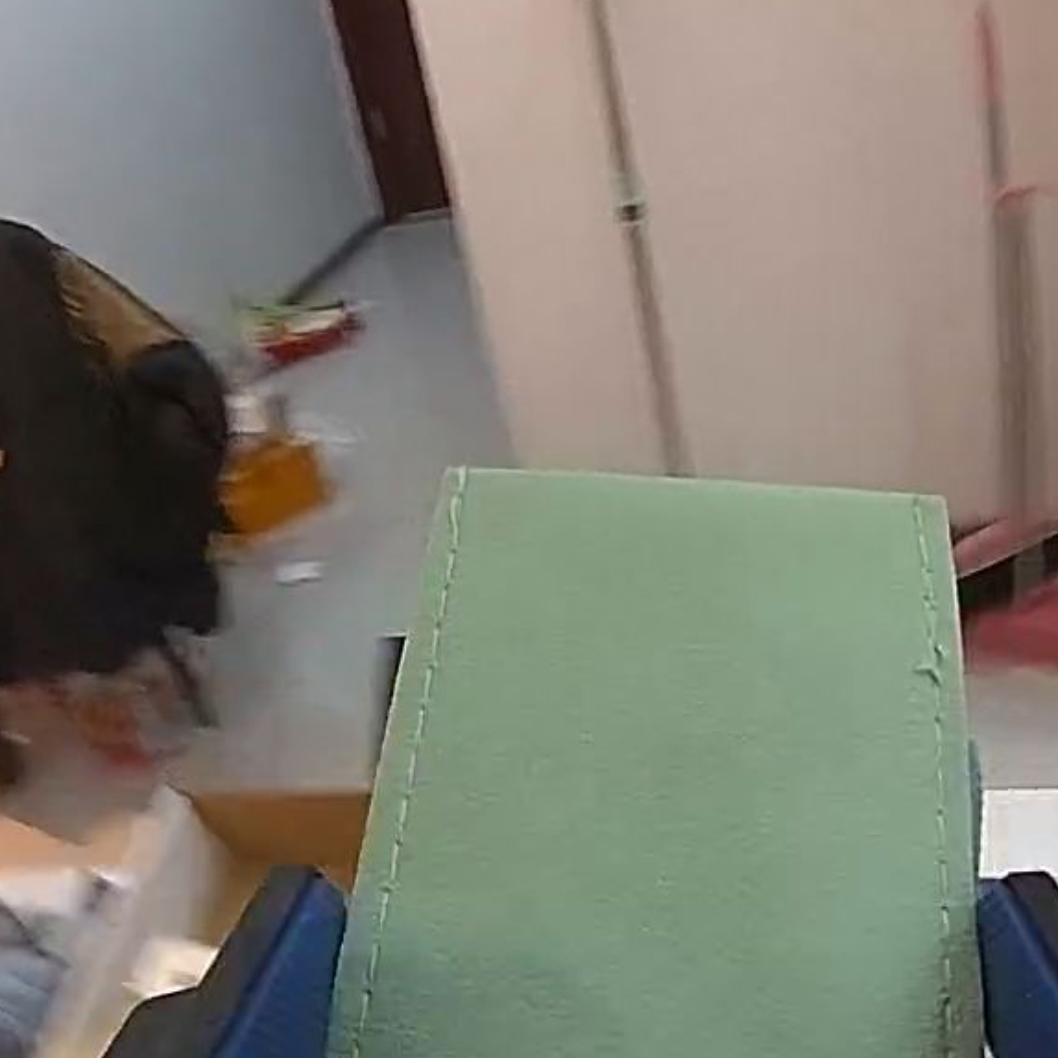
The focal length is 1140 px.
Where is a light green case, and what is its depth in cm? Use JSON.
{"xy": [658, 970], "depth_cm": 11.6}
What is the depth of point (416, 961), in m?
0.117
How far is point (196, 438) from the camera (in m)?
1.368
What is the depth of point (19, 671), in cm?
144.6
